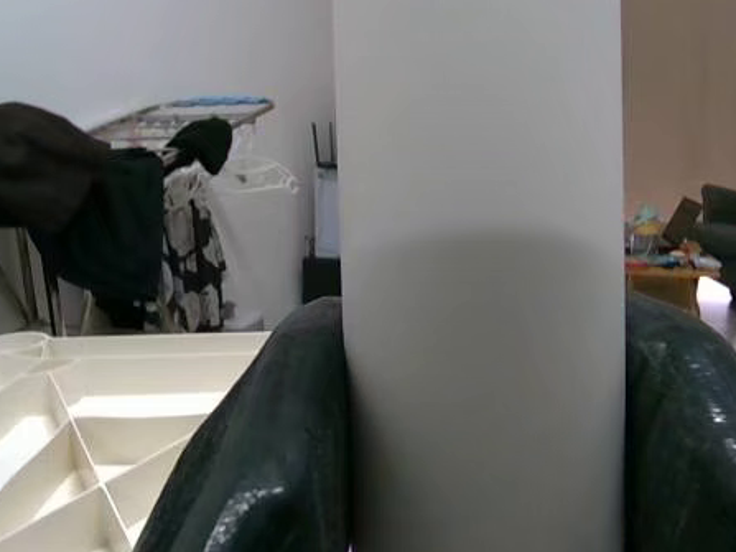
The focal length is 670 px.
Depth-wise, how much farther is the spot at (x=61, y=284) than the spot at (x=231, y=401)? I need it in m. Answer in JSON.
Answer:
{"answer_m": 0.898}
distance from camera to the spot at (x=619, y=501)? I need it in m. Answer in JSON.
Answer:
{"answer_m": 0.072}
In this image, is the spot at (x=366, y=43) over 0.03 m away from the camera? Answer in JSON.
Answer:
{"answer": true}
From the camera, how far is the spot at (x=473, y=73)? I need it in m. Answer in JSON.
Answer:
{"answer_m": 0.065}
